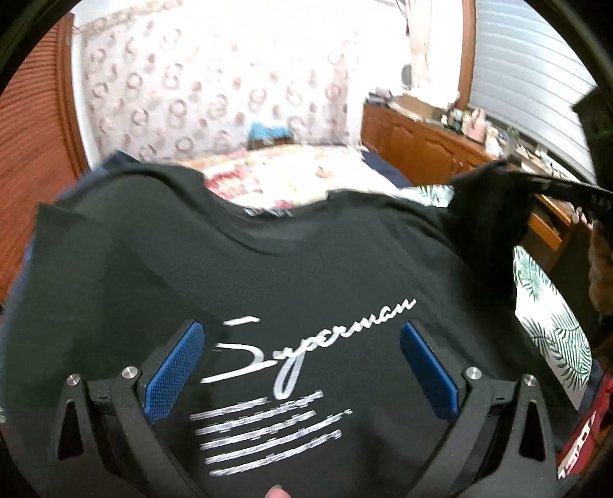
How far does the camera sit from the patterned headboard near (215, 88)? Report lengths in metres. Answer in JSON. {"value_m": 1.322}
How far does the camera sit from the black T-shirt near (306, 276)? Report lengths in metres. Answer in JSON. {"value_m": 0.227}
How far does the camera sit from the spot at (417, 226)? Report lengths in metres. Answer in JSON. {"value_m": 0.270}
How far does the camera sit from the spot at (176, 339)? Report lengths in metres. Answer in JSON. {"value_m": 0.089}
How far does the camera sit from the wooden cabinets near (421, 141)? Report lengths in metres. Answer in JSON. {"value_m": 1.296}
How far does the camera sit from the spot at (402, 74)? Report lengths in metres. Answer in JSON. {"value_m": 1.531}
